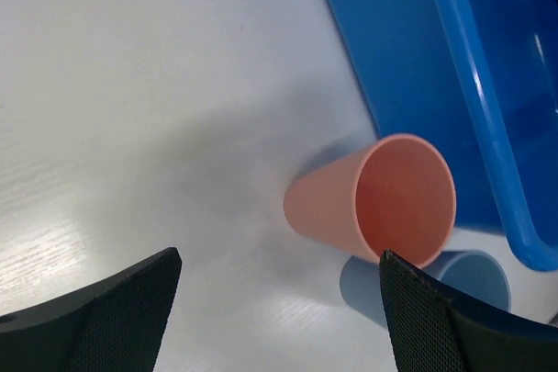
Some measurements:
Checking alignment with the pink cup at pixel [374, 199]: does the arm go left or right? right
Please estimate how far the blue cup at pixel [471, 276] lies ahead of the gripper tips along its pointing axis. ~2.4 inches
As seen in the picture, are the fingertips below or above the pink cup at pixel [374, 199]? below
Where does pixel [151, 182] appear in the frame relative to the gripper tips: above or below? above
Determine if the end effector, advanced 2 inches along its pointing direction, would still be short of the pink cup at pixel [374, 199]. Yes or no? yes
